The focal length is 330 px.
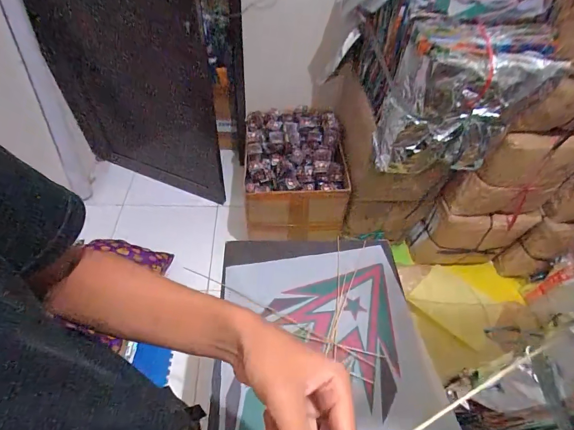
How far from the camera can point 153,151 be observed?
1.825 metres

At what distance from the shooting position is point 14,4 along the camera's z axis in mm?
1230

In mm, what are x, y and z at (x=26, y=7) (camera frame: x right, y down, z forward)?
(-979, -779, 1226)

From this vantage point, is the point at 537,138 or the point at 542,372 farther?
the point at 537,138

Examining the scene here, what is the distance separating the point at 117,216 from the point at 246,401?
159.8cm

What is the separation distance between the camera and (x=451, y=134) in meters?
0.955

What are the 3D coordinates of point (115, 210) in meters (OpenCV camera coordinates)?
(-0.970, -0.028, 1.849)

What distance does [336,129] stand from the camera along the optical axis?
4.885 feet

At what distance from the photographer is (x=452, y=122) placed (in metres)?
0.916

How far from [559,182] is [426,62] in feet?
2.927

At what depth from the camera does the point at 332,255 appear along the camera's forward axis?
2.549 ft

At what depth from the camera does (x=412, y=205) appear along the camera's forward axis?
142.8 centimetres

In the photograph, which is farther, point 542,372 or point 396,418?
point 396,418

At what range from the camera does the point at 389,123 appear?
3.304 feet

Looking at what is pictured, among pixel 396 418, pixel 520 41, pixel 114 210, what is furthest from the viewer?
pixel 114 210

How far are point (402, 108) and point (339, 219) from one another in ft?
2.065

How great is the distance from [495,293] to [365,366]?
1.371 meters

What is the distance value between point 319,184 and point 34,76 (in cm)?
132.0

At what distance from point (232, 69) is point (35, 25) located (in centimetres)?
76.9

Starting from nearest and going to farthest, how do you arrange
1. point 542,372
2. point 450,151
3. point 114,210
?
point 542,372
point 450,151
point 114,210

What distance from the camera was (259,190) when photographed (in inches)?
51.14

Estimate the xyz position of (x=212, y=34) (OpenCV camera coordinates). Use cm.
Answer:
(-32.1, -77.7, 140.8)

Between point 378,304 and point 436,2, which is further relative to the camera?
point 436,2
